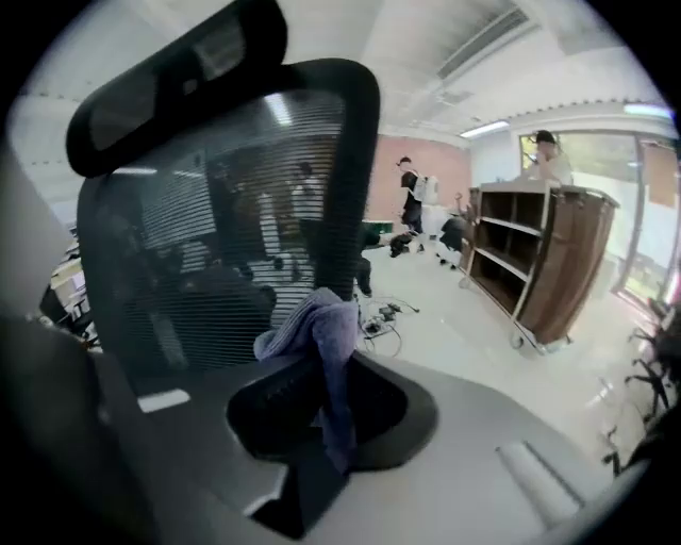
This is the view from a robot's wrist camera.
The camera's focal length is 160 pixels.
Need depth of pixel (x=228, y=386) from the camera. 4.7 centimeters or so.
How far off is the purple cloth @ (x=319, y=330) from whoever took this picture? That's 8.7 centimeters.
